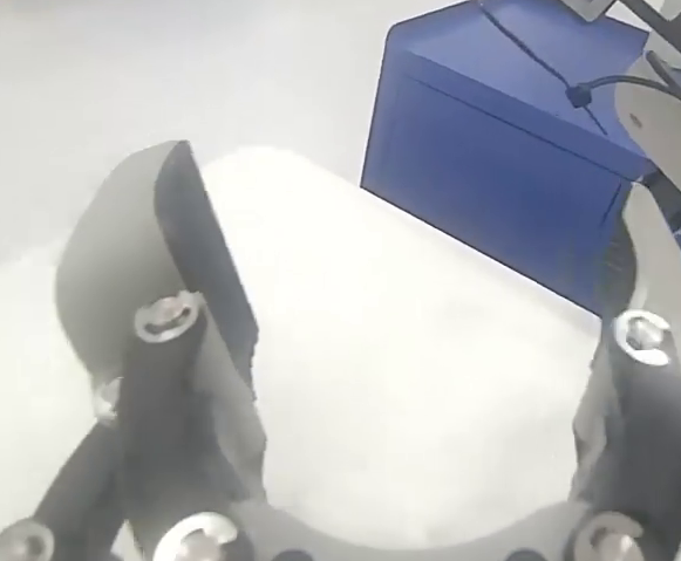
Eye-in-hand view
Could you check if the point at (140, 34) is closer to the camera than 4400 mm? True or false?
true
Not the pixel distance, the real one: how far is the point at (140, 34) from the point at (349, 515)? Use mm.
2465 mm
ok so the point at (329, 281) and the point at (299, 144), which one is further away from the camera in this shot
the point at (299, 144)
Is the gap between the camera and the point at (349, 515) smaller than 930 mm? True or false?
true
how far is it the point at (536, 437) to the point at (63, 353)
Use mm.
362 mm
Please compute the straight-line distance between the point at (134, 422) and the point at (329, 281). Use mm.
461 mm
